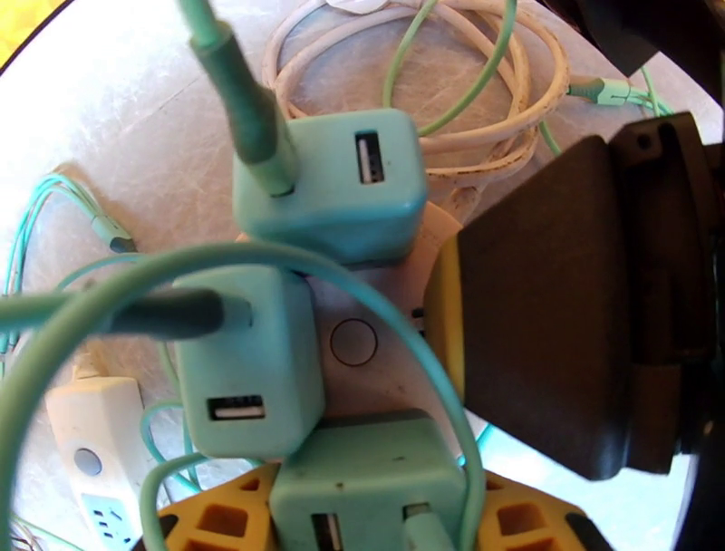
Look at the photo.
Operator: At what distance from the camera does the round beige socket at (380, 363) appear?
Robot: Depth: 11.3 centimetres.
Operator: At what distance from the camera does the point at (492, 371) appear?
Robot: Depth: 6.9 centimetres.
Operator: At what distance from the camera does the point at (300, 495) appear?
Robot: Depth: 6.4 centimetres.
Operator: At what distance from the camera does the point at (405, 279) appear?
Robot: Depth: 11.5 centimetres.
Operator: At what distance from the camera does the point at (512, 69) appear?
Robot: Depth: 14.4 centimetres.
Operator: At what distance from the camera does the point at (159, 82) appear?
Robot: Depth: 15.9 centimetres.
